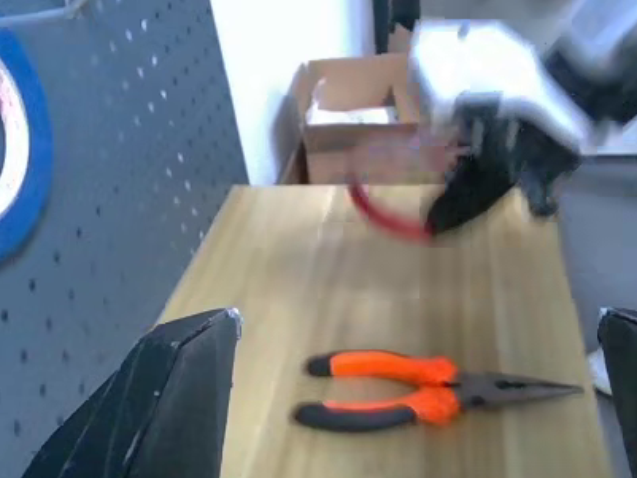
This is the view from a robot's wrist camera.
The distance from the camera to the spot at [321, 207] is 54.7 cm.
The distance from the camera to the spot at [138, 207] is 41.9 cm.
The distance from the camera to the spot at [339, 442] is 34.1 cm.
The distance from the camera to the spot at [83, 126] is 35.7 cm.
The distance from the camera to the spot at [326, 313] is 43.0 cm.
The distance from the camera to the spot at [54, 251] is 33.1 cm.
